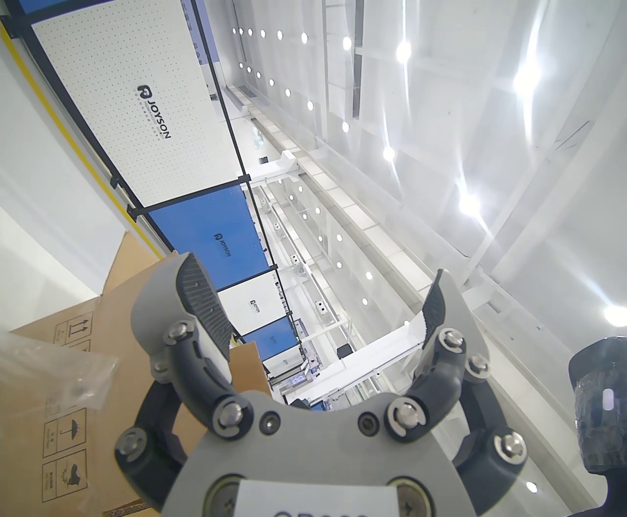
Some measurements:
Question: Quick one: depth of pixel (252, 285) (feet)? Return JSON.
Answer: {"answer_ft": 11.9}

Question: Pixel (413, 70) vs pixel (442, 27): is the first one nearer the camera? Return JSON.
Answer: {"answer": false}

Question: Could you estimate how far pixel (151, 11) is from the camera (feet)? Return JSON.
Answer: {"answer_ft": 4.6}

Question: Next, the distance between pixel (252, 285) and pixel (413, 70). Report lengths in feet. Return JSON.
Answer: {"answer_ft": 21.4}

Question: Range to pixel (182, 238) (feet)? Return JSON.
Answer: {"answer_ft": 8.6}

